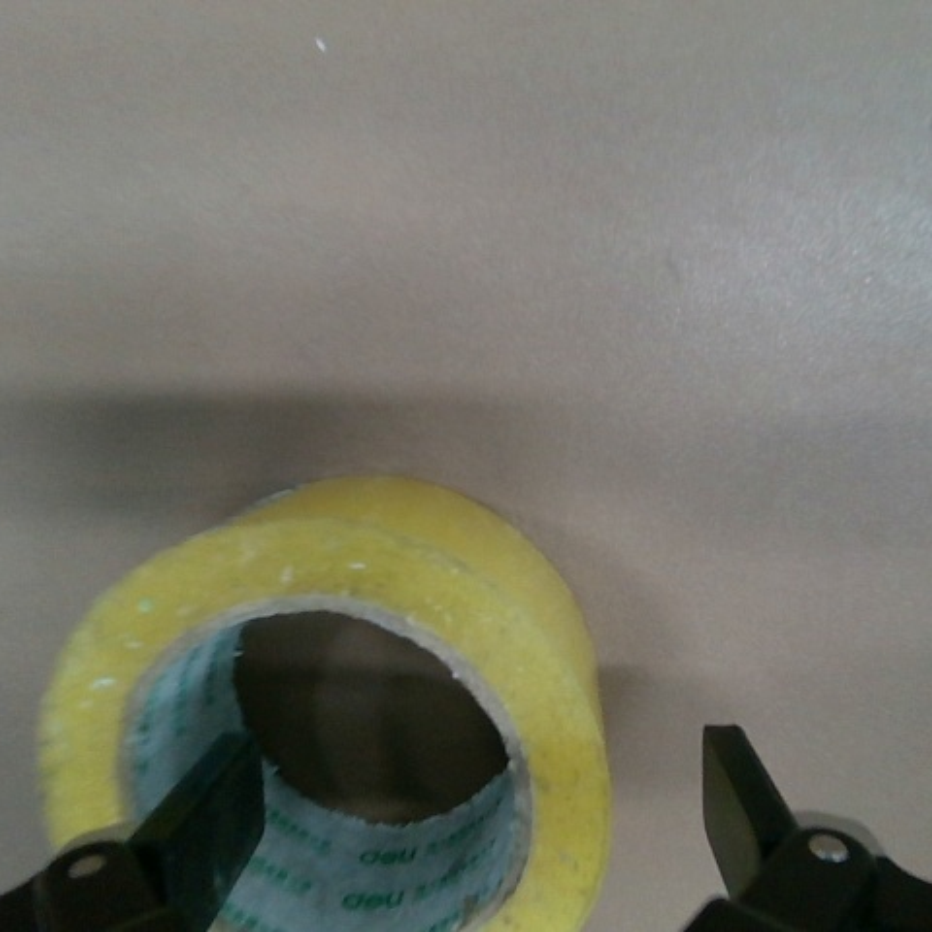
(1) The tape at [404, 558] closer than 3 centimeters to the fingertips?
a) No b) Yes
Solution: a
